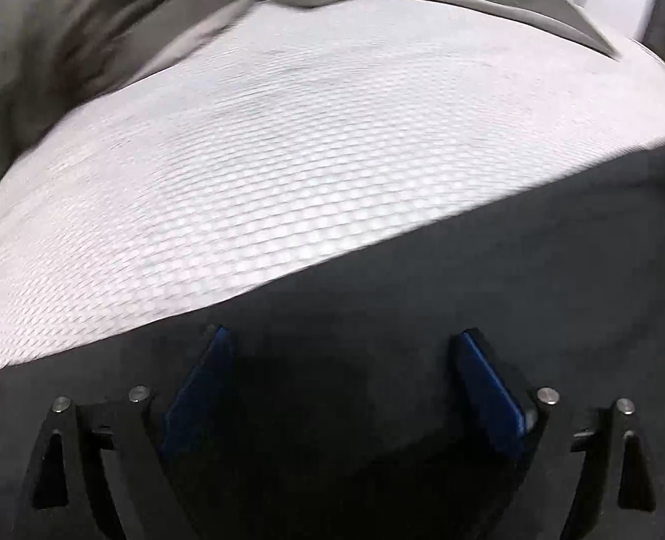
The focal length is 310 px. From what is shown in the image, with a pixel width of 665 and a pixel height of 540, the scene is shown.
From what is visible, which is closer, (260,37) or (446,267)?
(446,267)

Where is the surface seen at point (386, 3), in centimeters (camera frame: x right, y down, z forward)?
(9.1, -46.9, 38.7)

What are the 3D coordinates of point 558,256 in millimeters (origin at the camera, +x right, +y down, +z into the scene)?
(145, -7, 160)

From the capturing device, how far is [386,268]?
15.6cm

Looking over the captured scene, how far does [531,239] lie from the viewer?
0.541 feet

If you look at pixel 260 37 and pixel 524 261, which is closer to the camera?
pixel 524 261

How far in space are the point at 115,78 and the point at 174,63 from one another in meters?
0.108

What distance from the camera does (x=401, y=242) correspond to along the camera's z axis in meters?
0.164

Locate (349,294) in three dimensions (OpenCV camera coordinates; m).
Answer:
(0.008, 0.012, 0.149)

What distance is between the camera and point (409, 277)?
15.3 cm

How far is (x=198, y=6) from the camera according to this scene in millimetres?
343

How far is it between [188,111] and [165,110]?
0.036 metres

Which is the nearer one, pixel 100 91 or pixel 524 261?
pixel 524 261

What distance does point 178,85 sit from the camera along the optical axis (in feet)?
0.985

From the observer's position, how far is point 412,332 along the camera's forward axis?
139mm

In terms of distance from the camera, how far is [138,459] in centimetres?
5.1

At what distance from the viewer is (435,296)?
0.148 meters

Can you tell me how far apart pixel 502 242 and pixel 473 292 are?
0.042 meters

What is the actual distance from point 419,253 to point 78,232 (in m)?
0.263

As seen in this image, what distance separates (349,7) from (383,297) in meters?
0.513

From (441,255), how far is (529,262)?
5.9 centimetres
